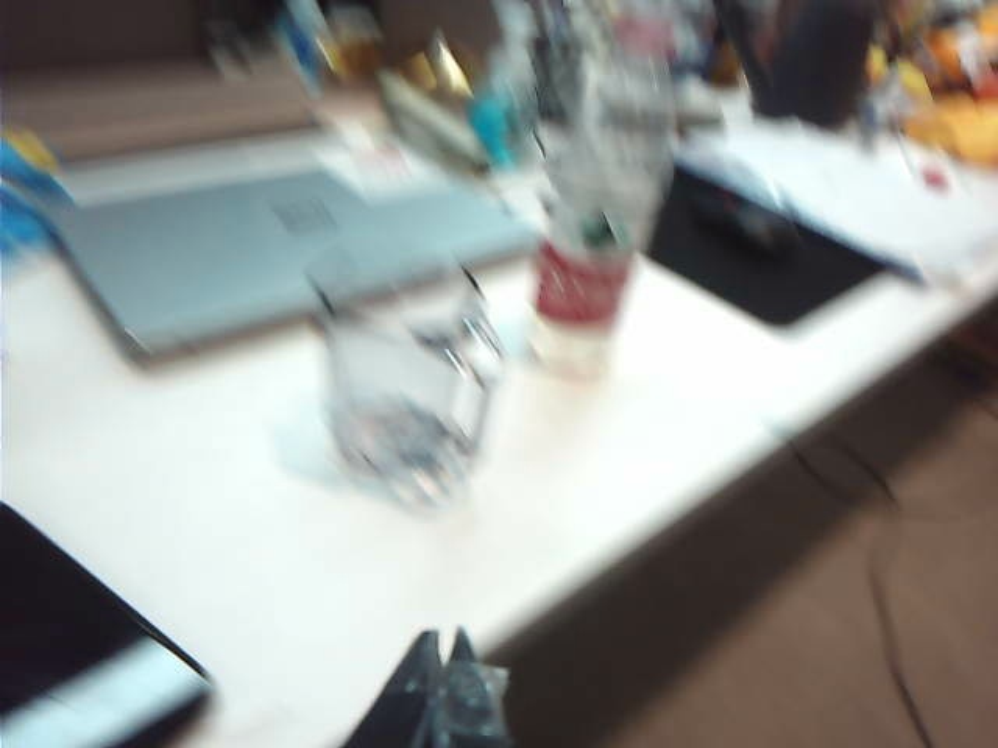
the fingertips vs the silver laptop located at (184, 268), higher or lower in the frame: lower
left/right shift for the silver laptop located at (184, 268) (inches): left by 8.4
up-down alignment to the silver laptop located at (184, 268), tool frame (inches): down by 3.5
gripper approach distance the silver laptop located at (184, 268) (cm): 38.5
